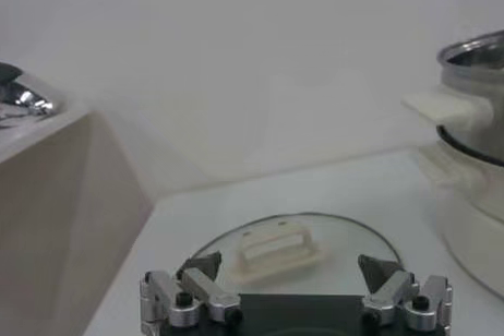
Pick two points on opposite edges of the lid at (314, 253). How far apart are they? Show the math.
Real size ≈ 26.6 cm
Endpoints: (199, 251), (397, 255)
Size in pixels = √((397 − 199)² + (255 − 251)²) = 198 px
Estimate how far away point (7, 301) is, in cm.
81.2
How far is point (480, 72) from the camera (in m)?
0.27
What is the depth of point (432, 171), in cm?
33.1
